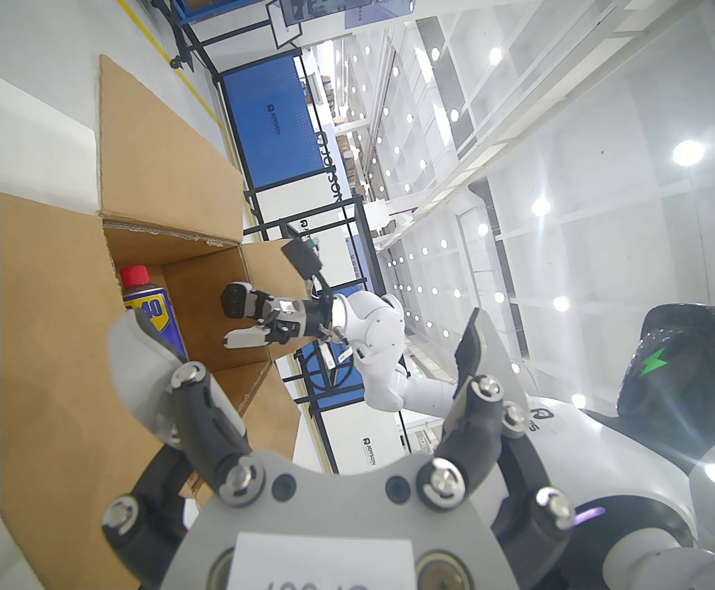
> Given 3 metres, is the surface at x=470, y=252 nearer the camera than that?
no
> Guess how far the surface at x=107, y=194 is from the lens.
0.19 metres
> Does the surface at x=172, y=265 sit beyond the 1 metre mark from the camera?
no
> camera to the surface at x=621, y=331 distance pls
3.76 metres
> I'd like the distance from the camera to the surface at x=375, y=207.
6.15 metres
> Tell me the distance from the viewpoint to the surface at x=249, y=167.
3.07 metres
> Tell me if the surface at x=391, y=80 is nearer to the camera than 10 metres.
yes
